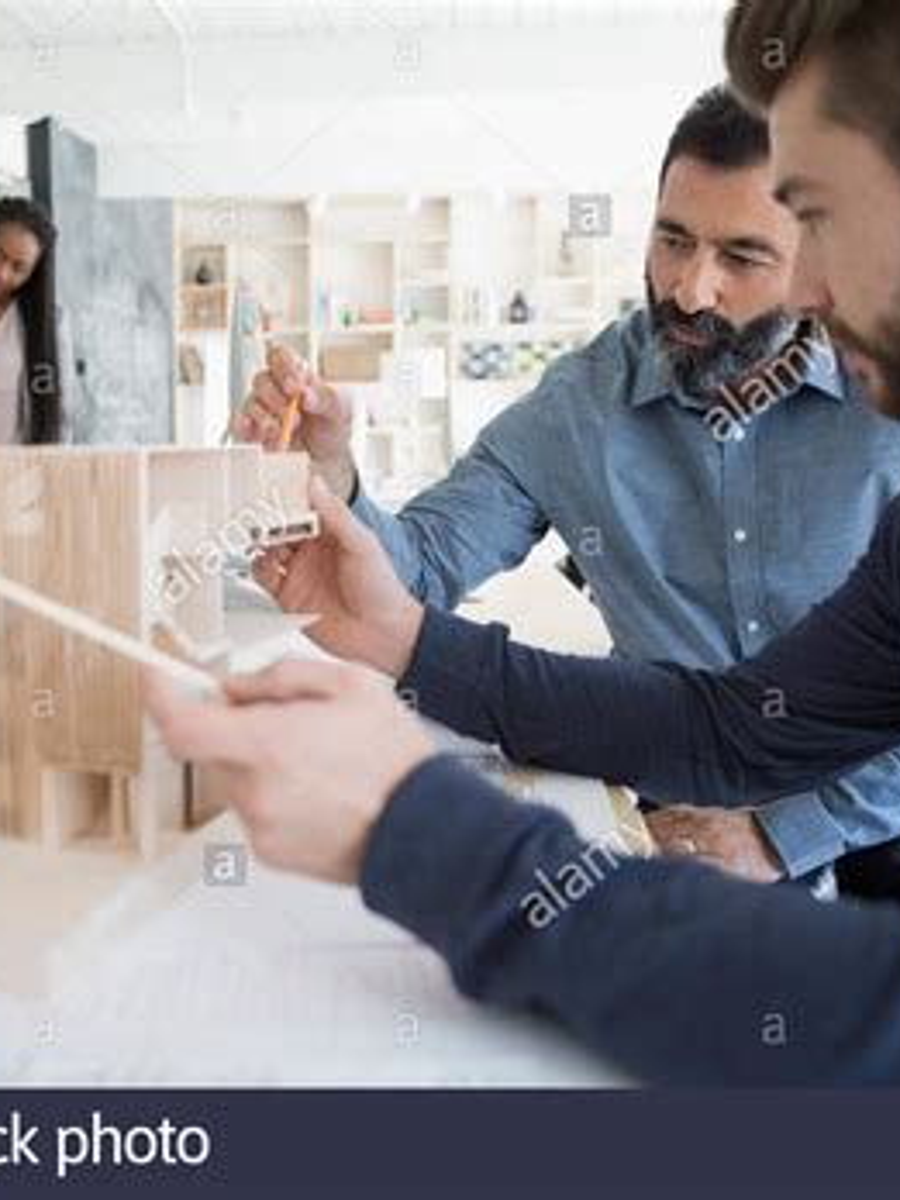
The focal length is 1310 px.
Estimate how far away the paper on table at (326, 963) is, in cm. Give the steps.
Edge pixels: (37, 1075), (619, 1083)
Actual span ≈ 26.3 cm
Span in the image = sqrt((619 - 37)^2 + (1083 - 1075)^2) = 582 px
Distance from the camera = focal length * actual span / span in the image = 1310 * 26.3 / 582 = 59.2 cm
